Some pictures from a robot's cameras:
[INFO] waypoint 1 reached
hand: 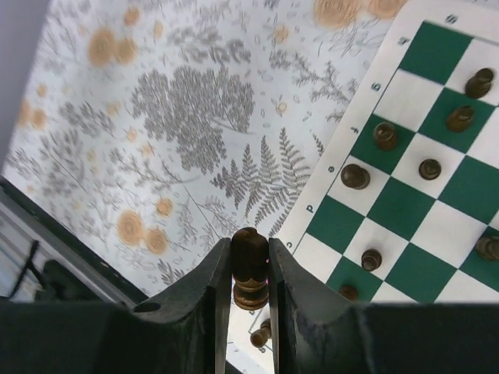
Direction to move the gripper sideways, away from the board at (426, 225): left.
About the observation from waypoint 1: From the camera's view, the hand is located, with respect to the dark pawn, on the left.
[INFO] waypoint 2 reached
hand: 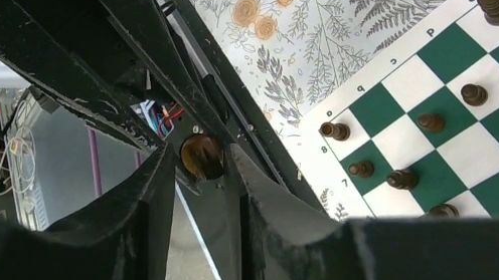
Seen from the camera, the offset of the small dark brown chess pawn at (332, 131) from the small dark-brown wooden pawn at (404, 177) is 0.043 m to the left, 0.034 m up and 0.046 m forward.
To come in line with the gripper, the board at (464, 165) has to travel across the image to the left.
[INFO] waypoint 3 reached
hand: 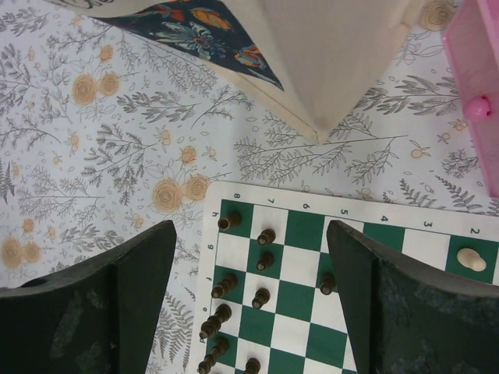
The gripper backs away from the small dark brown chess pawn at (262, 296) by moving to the left.
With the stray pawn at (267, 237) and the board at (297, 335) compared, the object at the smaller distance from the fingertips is the stray pawn.
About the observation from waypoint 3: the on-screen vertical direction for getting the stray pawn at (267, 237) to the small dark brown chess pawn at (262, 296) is down
